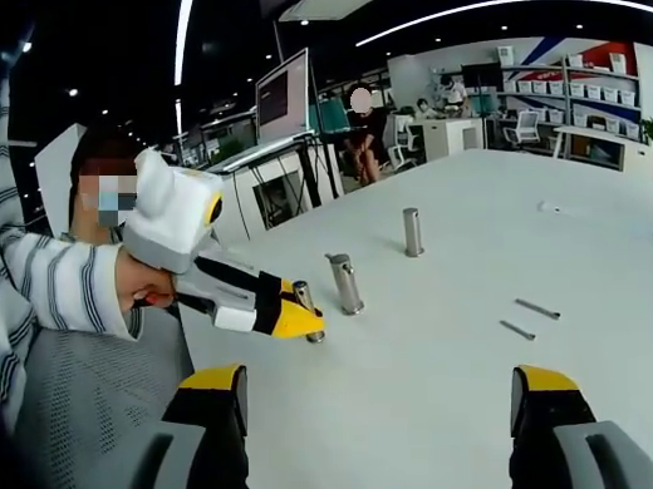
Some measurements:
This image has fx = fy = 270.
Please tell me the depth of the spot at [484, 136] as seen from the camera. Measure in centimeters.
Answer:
I'd say 320.2 cm.
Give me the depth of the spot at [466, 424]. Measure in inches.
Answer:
Its depth is about 5.3 in.
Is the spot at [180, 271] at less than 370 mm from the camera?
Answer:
yes
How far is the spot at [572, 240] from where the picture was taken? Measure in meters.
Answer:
Estimated at 0.268 m.
